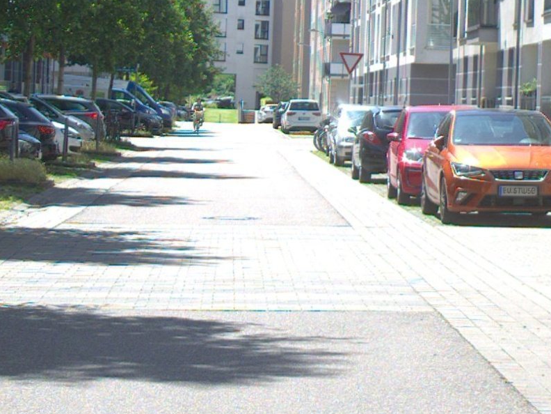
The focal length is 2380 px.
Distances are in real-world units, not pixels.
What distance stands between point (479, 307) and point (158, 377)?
5265mm

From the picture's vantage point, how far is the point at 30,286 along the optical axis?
19.1 metres

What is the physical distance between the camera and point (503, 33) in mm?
65378

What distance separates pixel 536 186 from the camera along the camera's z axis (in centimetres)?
2929

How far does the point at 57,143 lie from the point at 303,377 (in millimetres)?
32075

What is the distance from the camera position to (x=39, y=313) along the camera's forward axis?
16.5 m

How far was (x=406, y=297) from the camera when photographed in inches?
731

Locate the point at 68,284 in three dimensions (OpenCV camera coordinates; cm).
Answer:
(-168, 62, 1937)

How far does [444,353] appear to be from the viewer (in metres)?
14.4

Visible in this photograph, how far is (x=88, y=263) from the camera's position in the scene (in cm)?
2177

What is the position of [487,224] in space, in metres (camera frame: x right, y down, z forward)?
(2.63, 0.21, 29.63)

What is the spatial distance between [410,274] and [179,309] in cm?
395

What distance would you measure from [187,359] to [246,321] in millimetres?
2481

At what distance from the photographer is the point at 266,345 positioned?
14.8 meters

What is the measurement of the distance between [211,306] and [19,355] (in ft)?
12.1

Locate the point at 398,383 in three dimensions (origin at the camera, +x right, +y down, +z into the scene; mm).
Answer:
(664, 943, 12882)

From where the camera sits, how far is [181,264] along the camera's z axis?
21892 millimetres
